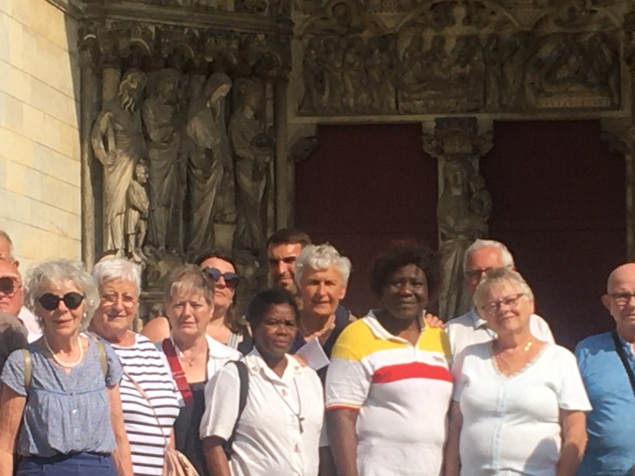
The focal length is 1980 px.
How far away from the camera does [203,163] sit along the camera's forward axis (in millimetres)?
15121

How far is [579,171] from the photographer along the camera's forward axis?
16118 mm

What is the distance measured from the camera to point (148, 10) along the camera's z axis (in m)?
14.8

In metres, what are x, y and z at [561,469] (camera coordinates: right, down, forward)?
(0.79, 0.75, 6.42)

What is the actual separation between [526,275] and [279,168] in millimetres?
2173

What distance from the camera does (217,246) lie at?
15.1 m

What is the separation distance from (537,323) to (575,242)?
9256 millimetres

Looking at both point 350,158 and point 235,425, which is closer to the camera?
point 235,425

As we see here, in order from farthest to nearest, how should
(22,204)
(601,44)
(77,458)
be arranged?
(601,44)
(22,204)
(77,458)

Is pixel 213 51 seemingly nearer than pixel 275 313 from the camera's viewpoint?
No

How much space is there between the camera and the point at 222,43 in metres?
15.3

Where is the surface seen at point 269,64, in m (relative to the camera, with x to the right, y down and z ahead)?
(-0.38, -1.36, 15.68)

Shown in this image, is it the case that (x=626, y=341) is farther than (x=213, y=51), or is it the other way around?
(x=213, y=51)

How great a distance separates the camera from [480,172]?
1620 cm

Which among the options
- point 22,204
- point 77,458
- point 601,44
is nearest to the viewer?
point 77,458

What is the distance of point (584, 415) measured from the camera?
21.5 feet

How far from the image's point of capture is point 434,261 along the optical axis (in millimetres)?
6900

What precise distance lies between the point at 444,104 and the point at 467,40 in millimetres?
551

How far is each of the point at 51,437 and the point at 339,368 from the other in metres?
1.12

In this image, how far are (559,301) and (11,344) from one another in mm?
9923

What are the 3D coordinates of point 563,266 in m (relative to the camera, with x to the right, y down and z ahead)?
(1.98, 0.23, 15.96)

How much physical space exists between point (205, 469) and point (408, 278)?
969 mm

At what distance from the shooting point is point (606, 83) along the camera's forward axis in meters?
16.0
